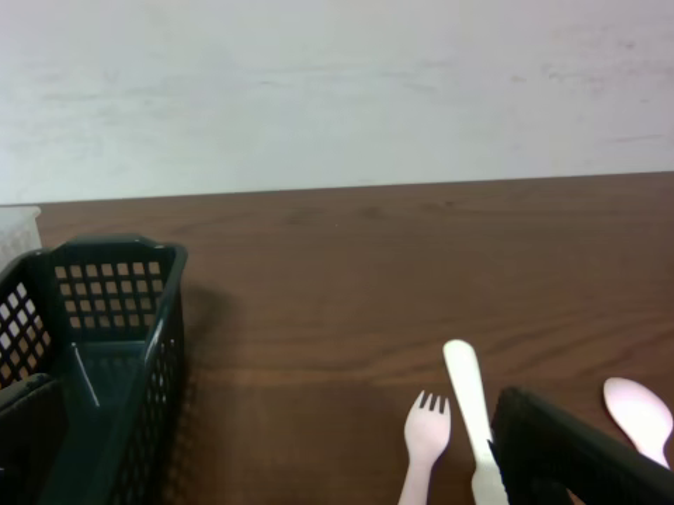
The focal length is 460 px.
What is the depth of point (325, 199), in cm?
58.4
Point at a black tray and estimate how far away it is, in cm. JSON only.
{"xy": [75, 317], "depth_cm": 36.5}
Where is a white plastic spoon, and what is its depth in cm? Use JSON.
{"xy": [639, 411], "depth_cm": 27.9}
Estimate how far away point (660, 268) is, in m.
0.411
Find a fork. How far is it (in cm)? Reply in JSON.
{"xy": [427, 425], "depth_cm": 27.5}
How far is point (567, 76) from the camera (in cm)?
53.8
